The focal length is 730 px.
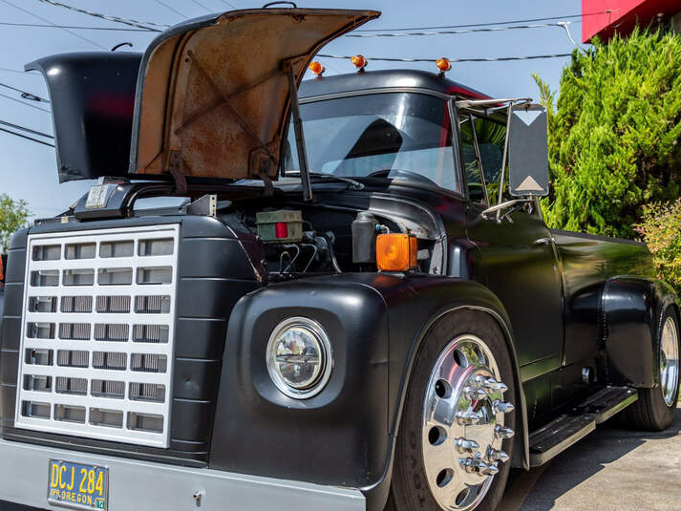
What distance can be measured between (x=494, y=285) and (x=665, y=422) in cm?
291

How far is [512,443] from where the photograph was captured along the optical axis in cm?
336

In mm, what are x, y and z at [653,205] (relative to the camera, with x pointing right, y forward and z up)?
(4622, 10740, 733)

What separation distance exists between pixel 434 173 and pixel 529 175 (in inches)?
19.7

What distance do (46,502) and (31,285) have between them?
91 cm

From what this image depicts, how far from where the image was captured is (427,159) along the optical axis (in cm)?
395

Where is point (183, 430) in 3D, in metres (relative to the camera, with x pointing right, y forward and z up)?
(-0.58, 2.67, -0.64)

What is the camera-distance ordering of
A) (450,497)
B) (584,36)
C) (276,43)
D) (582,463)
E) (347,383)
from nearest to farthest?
(347,383), (450,497), (276,43), (582,463), (584,36)

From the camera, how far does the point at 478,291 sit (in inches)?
124

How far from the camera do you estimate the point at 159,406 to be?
273 centimetres

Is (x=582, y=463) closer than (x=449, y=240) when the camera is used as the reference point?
No

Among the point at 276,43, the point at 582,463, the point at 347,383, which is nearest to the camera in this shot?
the point at 347,383

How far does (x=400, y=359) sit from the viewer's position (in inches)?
103

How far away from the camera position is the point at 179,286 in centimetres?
274

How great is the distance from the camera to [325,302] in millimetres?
2558

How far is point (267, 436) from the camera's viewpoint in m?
2.55

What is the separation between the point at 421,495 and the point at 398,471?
0.18 m

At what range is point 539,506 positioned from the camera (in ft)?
12.4

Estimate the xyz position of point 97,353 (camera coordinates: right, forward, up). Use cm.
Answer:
(-98, 292, -40)

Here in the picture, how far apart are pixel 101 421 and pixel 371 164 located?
6.49 ft

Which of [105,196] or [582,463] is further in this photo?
[582,463]

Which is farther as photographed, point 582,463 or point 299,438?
point 582,463

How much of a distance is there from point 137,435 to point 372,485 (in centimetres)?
96
